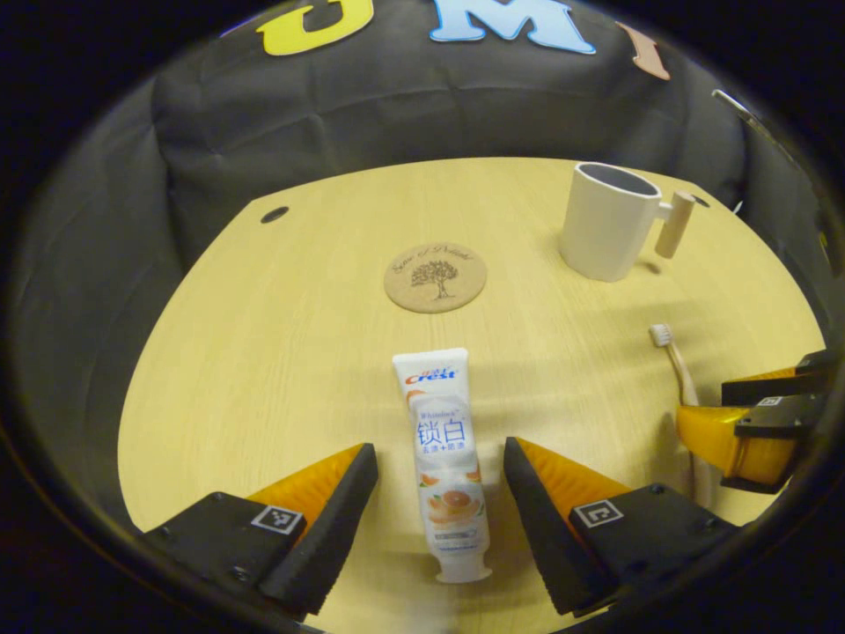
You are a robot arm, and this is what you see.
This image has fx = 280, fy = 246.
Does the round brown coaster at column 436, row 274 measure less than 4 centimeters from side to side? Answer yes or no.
no

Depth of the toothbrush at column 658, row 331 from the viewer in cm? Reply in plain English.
Close to 17.7 centimeters.

